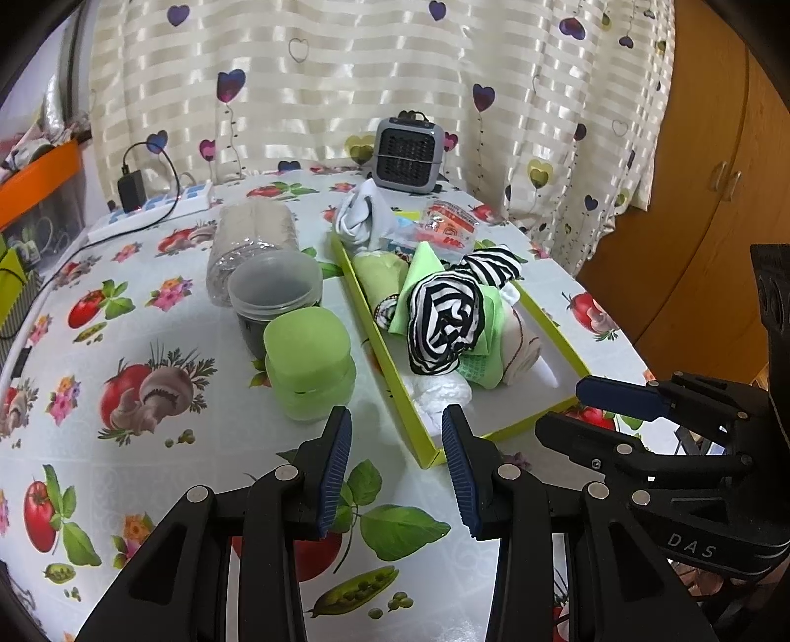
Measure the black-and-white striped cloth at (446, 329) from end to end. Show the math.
True size ≈ 6.7 cm
Endpoints: (446, 270), (446, 373)
Size in the image = 373 − 270 = 103 px
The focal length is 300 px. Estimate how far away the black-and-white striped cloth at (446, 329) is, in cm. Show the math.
Distance = focal length × true size / size in the image = 300 × 6.7 / 103 = 19.5 cm
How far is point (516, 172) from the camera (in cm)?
57.4
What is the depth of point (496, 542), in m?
0.149
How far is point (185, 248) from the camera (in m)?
0.316
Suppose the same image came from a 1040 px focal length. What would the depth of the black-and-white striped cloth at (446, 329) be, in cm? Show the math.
Distance = focal length × true size / size in the image = 1040 × 6.7 / 103 = 67.7 cm
